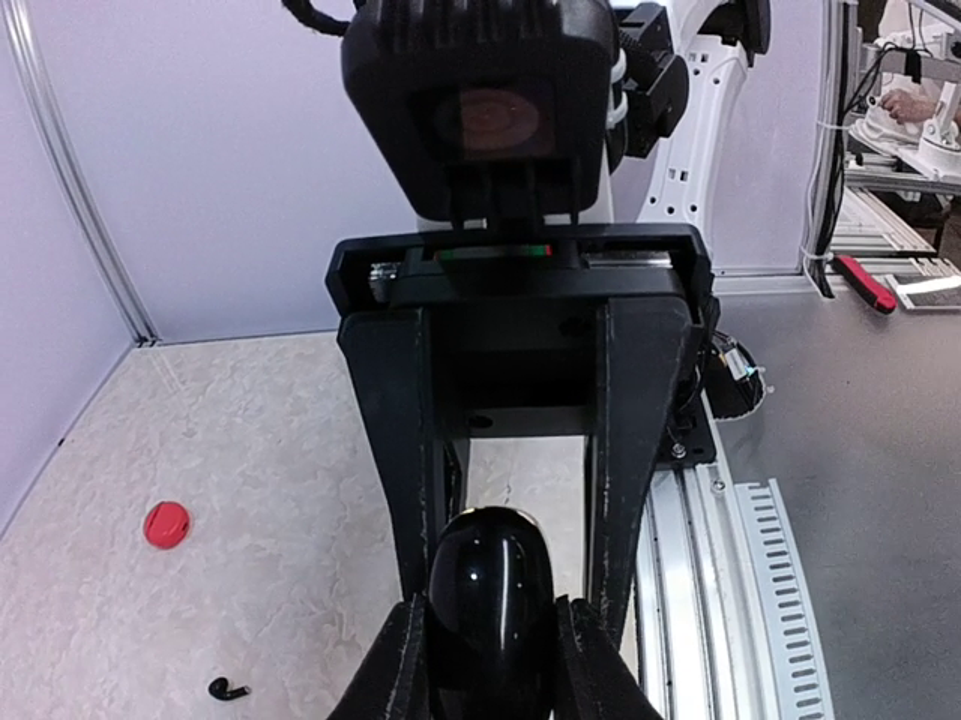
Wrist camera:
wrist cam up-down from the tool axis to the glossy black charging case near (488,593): up: 0.022 m
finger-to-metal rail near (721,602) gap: 0.305 m
